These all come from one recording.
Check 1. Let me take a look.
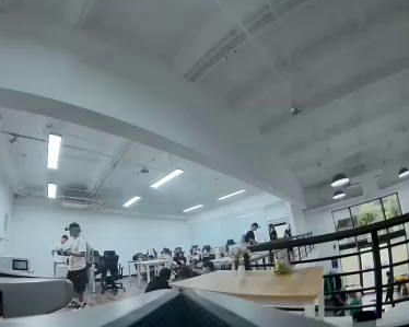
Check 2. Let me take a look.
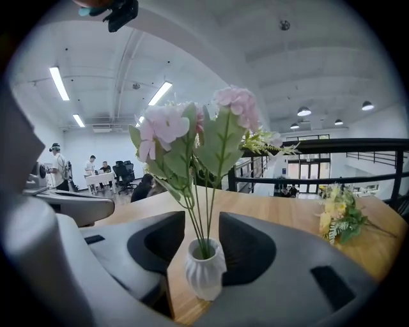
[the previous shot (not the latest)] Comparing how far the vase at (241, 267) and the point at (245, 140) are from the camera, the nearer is the vase at (241, 267).
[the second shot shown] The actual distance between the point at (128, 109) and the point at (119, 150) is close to 2.05m.
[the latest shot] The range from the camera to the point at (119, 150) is 3.92m.
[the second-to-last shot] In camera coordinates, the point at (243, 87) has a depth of 2.82m.
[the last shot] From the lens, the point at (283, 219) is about 0.23m away.
